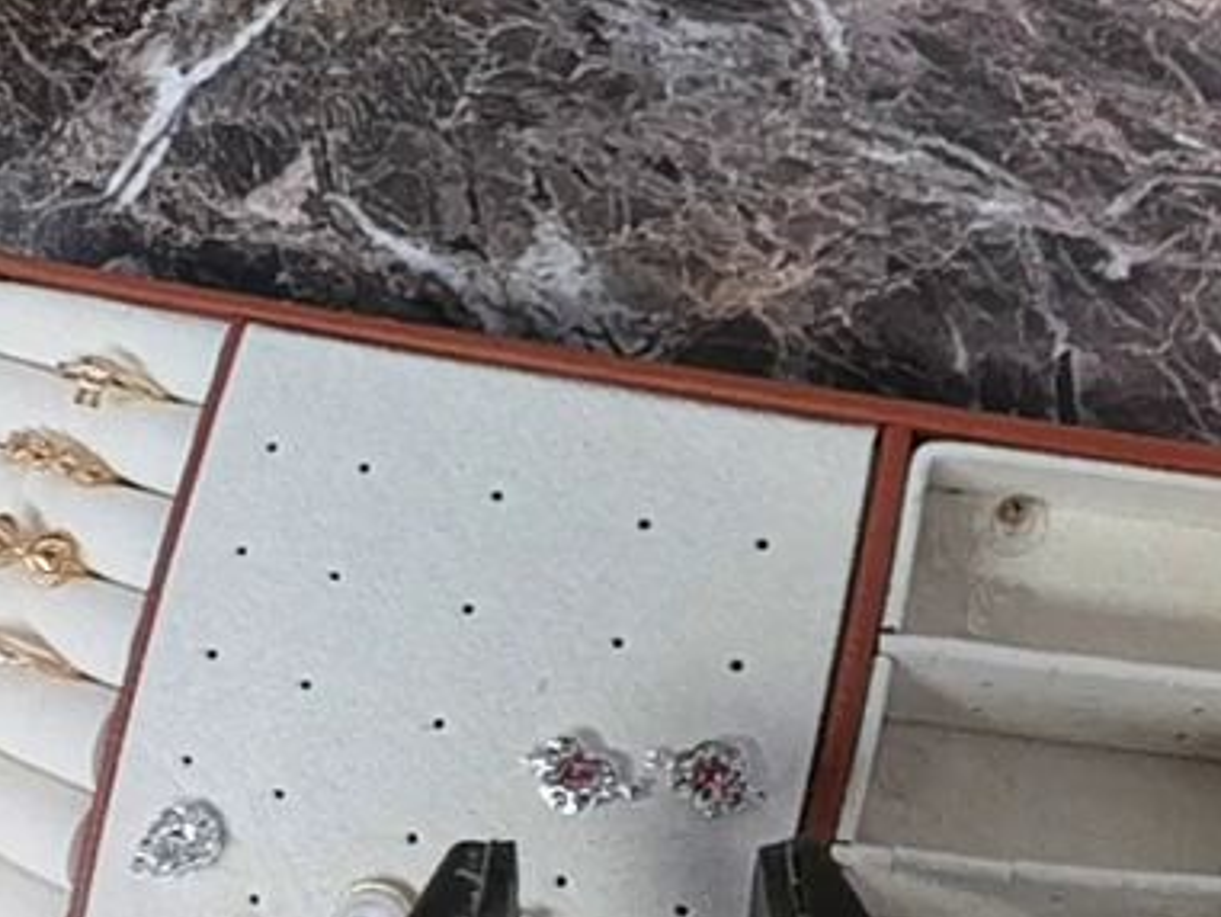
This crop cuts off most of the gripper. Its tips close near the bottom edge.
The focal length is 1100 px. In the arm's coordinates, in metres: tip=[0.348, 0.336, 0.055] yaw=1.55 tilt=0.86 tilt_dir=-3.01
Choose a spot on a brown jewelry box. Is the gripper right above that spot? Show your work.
Brown jewelry box: pixel (905, 424)
Spot straight below the gripper: (667, 868)
Error right in the image ≈ 0.029 m
Error up in the image ≈ 0.050 m
Image right, in the arm's axes = (cos(yaw), sin(yaw)) = (cos(1.55), sin(1.55)) = (0.021, 1.000)
Image up, in the arm's axes = (-sin(yaw), cos(yaw)) = (-1.000, 0.021)
Move = error right · image right + error up · image up = 0.029 · (0.021, 1.000) + 0.050 · (-1.000, 0.021) = (-0.049, 0.030) m
Goal = tip + move = (0.348, 0.336) + (-0.049, 0.030) = (0.299, 0.366) m
Length of the move = √((-0.049)² + 0.030²) = 0.057 m
Lined up (within 0.02 m)? 0.057 ≥ 0.02, so no
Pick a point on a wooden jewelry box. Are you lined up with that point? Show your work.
Wooden jewelry box: pixel (299, 565)
Spot straight below the gripper: (667, 868)
Error right in the image ≈ -0.048 m
Error up in the image ≈ 0.035 m
Image right, in the arm's axes = (cos(yaw), sin(yaw)) = (cos(1.55), sin(1.55)) = (0.021, 1.000)
Image up, in the arm's axes = (-sin(yaw), cos(yaw)) = (-1.000, 0.021)
Move = error right · image right + error up · image up = -0.048 · (0.021, 1.000) + 0.035 · (-1.000, 0.021) = (-0.036, -0.047) m
Goal = tip + move = (0.348, 0.336) + (-0.036, -0.047) = (0.312, 0.289) m
Length of the move = √((-0.036)² + (-0.047)²) = 0.059 m
Lined up (within 0.02 m)? 0.059 ≥ 0.02, so no
